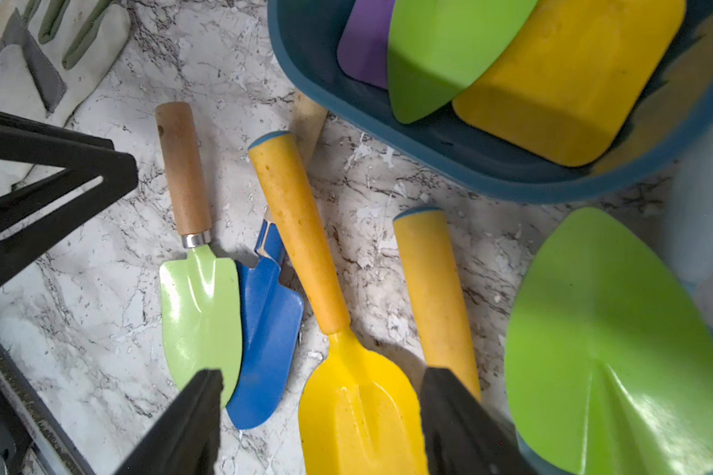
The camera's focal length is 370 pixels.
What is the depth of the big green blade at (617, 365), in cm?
13.6
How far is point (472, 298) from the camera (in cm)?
18.0
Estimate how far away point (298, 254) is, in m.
0.189
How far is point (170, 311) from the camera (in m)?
0.259
